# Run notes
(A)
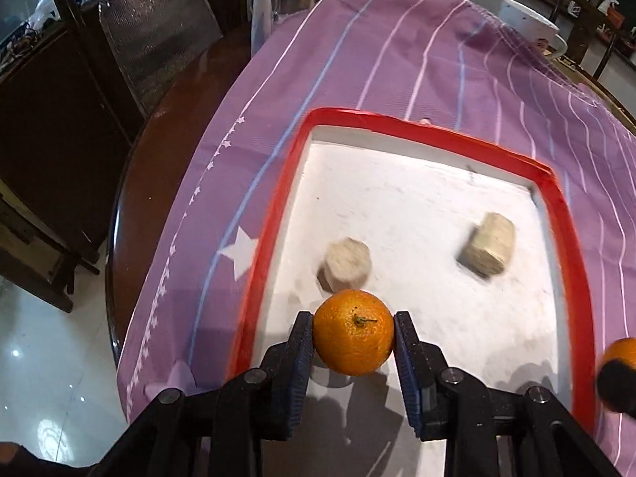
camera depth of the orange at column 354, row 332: 103 mm
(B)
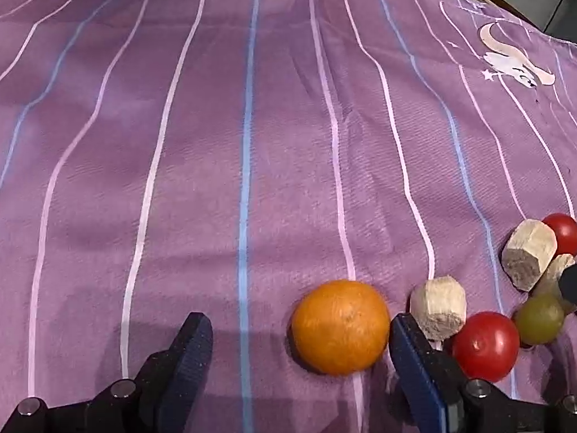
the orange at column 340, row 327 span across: 34 mm
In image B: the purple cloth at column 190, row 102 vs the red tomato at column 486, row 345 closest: the red tomato
